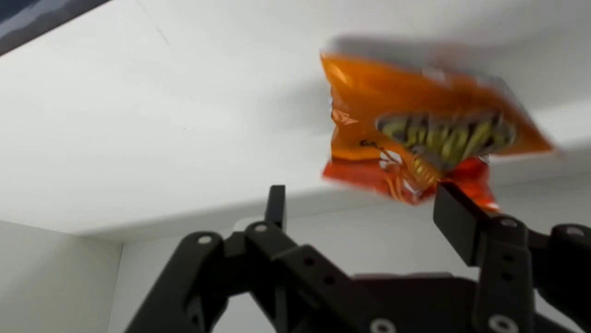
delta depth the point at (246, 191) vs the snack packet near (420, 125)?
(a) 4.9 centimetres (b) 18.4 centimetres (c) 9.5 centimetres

b

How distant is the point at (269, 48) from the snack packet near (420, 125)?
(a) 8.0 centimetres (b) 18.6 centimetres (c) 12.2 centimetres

a

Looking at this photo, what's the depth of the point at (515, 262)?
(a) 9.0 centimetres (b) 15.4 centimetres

a

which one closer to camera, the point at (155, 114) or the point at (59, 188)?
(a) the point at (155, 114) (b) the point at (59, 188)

a

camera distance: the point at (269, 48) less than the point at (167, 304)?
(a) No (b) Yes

a

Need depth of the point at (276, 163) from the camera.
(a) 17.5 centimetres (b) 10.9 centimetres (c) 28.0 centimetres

c

